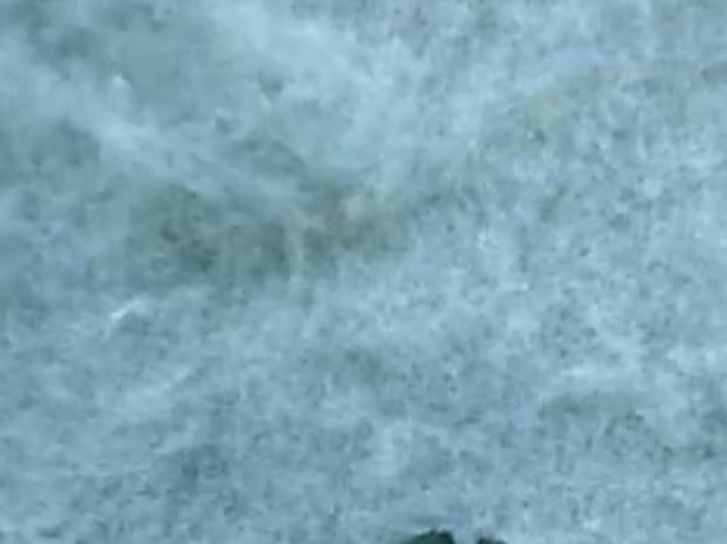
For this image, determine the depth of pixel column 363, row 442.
13.8 centimetres.
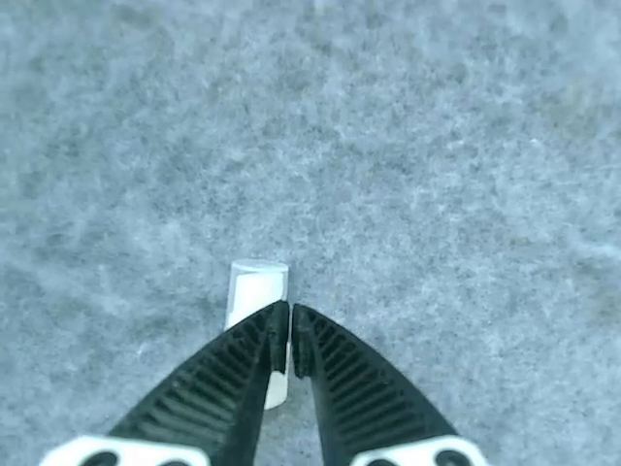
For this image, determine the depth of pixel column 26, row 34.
13.5 centimetres.
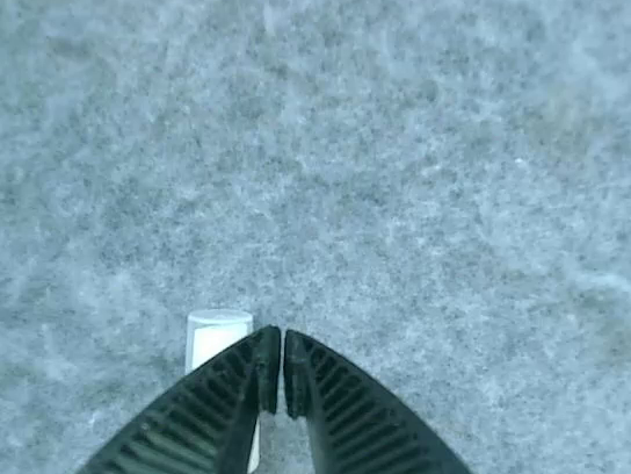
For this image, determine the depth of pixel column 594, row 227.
13.4 centimetres.
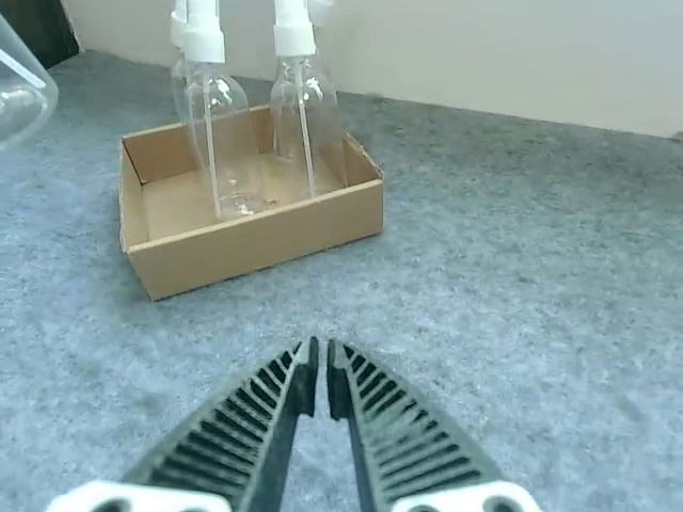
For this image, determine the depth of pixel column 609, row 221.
31.1 centimetres.
